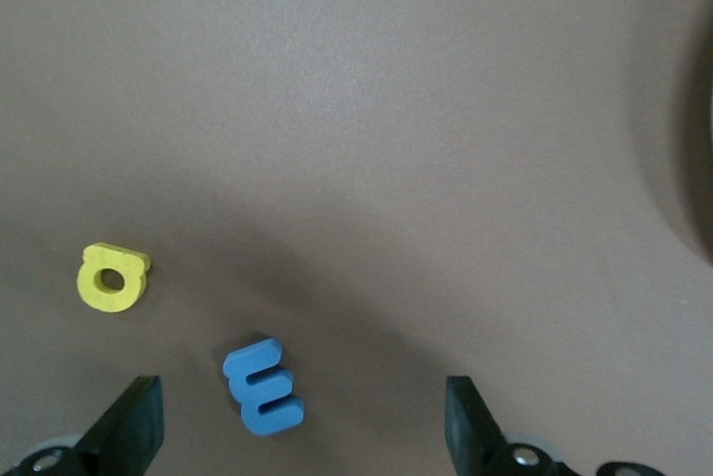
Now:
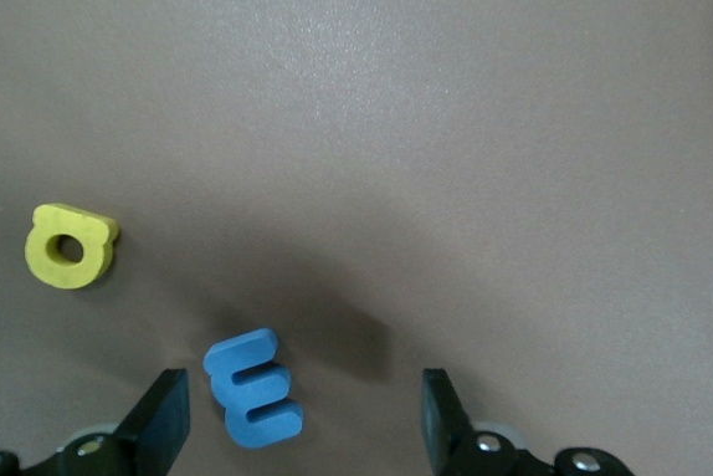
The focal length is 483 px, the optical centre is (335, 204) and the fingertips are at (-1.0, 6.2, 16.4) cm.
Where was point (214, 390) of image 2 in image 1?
[232, 390]
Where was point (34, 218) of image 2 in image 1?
[83, 256]
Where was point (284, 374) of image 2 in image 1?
[287, 375]
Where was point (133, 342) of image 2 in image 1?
[166, 354]
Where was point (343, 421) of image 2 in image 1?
[336, 412]
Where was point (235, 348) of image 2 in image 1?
[247, 356]
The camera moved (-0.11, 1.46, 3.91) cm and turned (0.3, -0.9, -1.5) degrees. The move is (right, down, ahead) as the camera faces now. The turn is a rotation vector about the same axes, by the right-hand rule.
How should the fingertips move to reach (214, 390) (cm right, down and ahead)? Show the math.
In image 1: (232, 390)
Lens distortion: small
With the camera's turn undone = (232, 390) rotated by (-0.3, 0.9, 1.5) degrees = (235, 390)
Parallax in x = 235 - 214 = 21 px
Pixels from centre = 235 - 335 = -100 px
Depth = (focal length × move right - pixels from centre × move ahead) / parallax = (483 × (-0.11) - (-100) × 3.91) / 21 = (-53.13 - (-391)) / 21 = 337.87 / 21 = 16.1 cm
Right of the camera = (x - centre x) × depth / focal length = (214 - 335) × 16.1 / 483 = -4.0 cm
Down from the camera = (y - centre y) × depth / focal length = (390 - 204) × 16.1 / 483 = 6.2 cm
From the fingertips = (right, down, depth) - fingertips = (-4.0, 6.2, 16.1) - (-1.0, 6.2, 16.4) = (-3.0, 0.0, -0.3) cm
Would the fingertips close on that exact spot? maybe
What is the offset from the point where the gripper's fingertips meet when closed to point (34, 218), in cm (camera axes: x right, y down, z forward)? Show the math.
In image 1: (83, 256)
Lens distortion: small
With the camera's turn undone = (83, 256) rotated by (-0.3, 0.9, 1.5) degrees = (91, 252)
Parallax in x = 91 - 34 = 57 px
Pixels from centre = 91 - 335 = -244 px
Depth = (focal length × move right - pixels from centre × move ahead) / parallax = (483 × (-0.11) - (-244) × 3.91) / 57 = (-53.13 - (-954.04)) / 57 = 900.91 / 57 = 15.8 cm
Right of the camera ≈ -10.0 cm
Down from the camera ≈ 0.5 cm
From the fingertips = (right, down, depth) - fingertips = (-10.0, 0.5, 15.8) - (-1.0, 6.2, 16.4) = (-9.0, -5.7, -0.6) cm
Would the fingertips close on that exact spot? no
